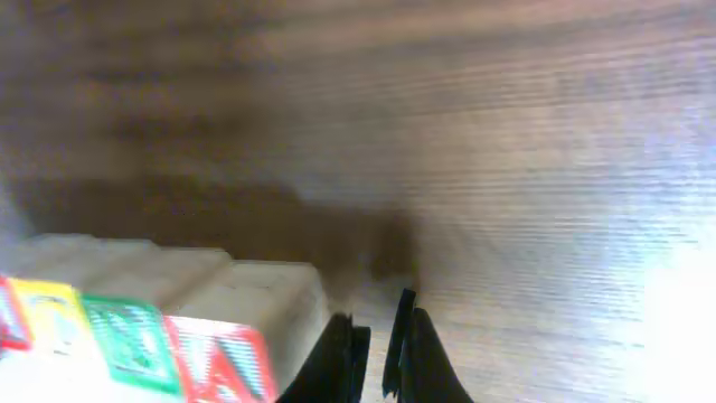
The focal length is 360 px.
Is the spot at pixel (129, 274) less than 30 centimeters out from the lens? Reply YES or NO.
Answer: YES
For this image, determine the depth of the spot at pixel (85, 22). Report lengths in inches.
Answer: 4.5 inches
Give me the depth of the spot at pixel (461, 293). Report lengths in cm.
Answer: 9.6 centimeters
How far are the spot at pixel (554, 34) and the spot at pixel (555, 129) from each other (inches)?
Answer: 0.8 inches
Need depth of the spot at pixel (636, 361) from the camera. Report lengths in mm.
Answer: 85 millimeters
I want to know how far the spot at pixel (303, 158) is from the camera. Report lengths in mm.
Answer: 100 millimeters
